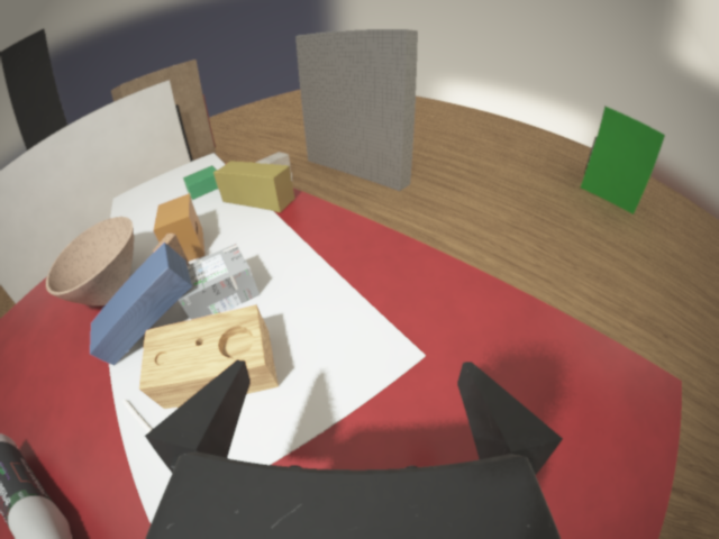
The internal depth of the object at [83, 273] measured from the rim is 2.4 inches.
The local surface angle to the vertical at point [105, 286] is 31 deg.
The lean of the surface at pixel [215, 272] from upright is 90 deg.
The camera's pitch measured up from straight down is 46 deg.
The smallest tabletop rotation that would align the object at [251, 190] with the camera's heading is 67 deg.
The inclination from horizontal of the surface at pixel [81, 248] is 63 deg.
